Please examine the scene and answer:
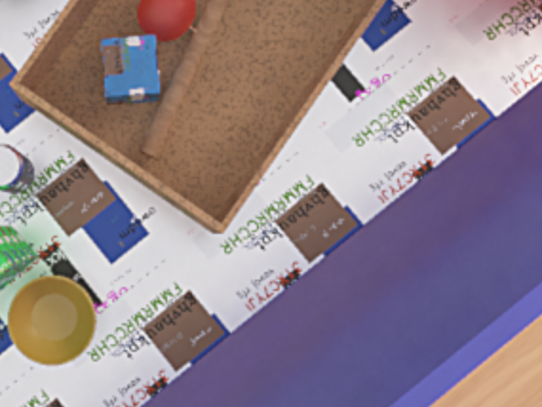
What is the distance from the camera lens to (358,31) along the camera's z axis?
990 mm

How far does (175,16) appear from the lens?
3.281 feet

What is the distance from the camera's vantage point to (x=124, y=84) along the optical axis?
98.6 cm

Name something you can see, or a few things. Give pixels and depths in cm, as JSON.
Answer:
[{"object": "bowl", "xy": [52, 320], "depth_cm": 103.2}, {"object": "hammer", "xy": [210, 18], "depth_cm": 105.4}]

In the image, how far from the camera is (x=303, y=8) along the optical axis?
3.611ft
